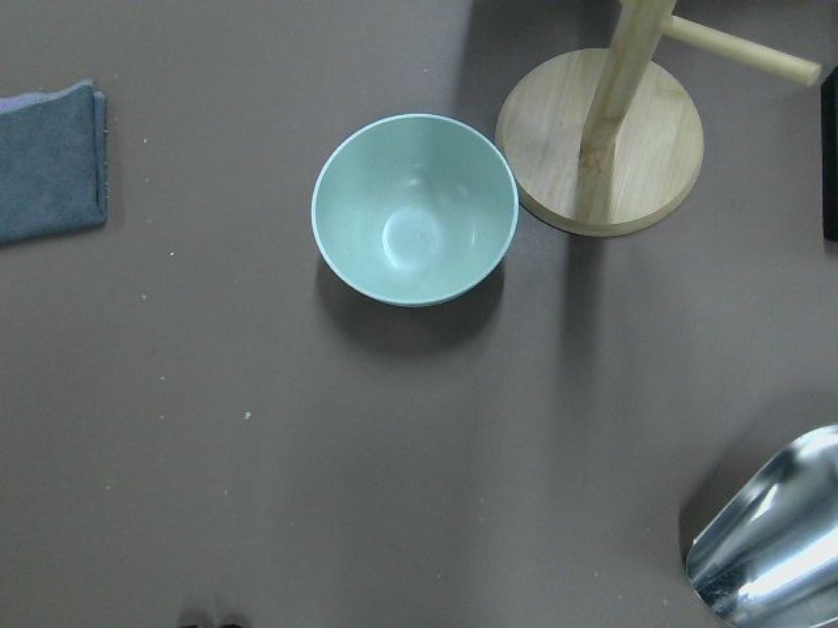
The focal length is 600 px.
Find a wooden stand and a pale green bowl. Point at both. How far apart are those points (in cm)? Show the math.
Wooden stand: pixel (600, 136), depth ≈ 42.1 cm
Pale green bowl: pixel (414, 203), depth ≈ 43.6 cm
Difference in the image plane ≈ 13.7 cm
Depth difference = 43.6 − 42.1 = 1.5 cm
Straight-line distance = √(difference in the image plane² + depth difference²) = √(13.7² + 1.5²) = 13.8 cm
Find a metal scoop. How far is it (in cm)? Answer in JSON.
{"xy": [764, 561], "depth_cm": 35.7}
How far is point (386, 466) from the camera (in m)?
0.402
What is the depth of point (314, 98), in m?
0.479
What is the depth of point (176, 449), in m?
0.414
